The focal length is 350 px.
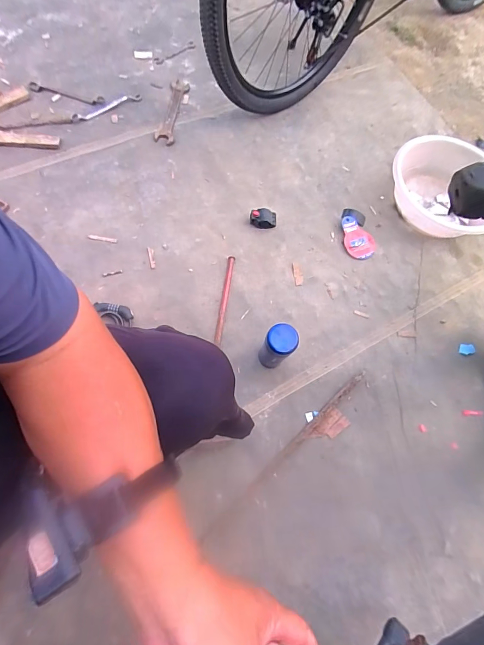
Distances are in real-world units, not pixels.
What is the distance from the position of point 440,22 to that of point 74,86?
1381mm

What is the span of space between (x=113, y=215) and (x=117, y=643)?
902mm

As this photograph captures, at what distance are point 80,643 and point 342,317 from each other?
83.2 centimetres

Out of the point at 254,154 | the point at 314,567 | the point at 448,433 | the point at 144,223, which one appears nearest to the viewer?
the point at 314,567

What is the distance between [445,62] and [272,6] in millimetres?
782

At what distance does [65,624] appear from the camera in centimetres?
61.1

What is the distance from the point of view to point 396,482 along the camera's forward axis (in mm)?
776

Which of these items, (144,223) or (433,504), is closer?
(433,504)

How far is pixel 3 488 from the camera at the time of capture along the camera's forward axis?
305mm

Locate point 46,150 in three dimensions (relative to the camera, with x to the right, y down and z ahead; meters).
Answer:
(-0.535, -0.469, 0.961)

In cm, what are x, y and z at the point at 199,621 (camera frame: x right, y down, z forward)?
(-2.9, 20.4, 24.0)

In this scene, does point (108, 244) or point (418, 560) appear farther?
point (108, 244)

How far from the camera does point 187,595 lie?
9.66 inches

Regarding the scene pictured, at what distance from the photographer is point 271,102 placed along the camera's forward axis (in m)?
1.052

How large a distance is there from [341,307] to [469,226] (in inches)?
16.63

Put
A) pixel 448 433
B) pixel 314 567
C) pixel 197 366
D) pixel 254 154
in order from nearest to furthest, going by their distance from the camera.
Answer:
pixel 197 366
pixel 314 567
pixel 448 433
pixel 254 154

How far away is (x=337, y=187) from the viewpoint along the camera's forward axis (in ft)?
3.401

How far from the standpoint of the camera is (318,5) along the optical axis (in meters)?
0.819

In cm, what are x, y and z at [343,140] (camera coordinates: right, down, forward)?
(31.5, -56.8, 109.7)

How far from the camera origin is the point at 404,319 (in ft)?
3.025

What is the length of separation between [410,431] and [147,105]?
114.9 cm

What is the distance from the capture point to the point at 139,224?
0.922m

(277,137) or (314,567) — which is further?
(277,137)
